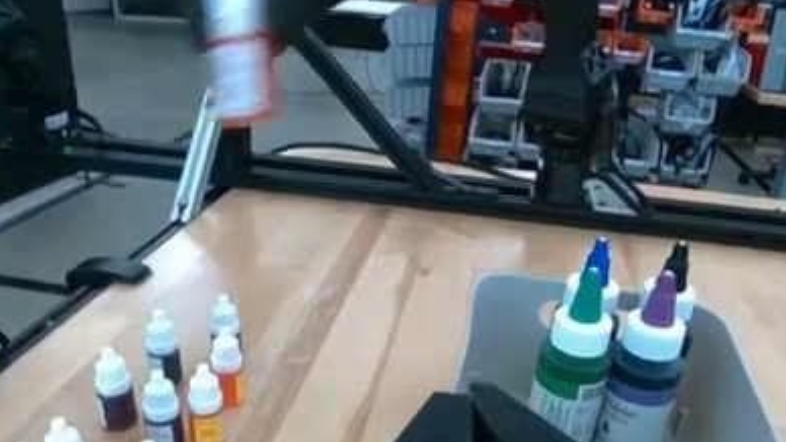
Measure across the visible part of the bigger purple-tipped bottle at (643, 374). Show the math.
Real size ~ 3.2 cm
Edge pixels: (613, 367), (679, 383)
Size in the image = sqrt((679 - 613)**2 + (383 - 367)**2) = 68 px
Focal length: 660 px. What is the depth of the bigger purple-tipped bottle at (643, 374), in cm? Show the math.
Distance = focal length * real size / size in the image = 660 * 3.2 / 68 = 31.1 cm
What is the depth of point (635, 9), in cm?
201.7
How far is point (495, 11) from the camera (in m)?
2.20
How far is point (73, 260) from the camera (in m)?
2.31
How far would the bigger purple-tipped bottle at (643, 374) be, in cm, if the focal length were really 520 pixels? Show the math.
Distance = focal length * real size / size in the image = 520 * 3.2 / 68 = 24.5 cm
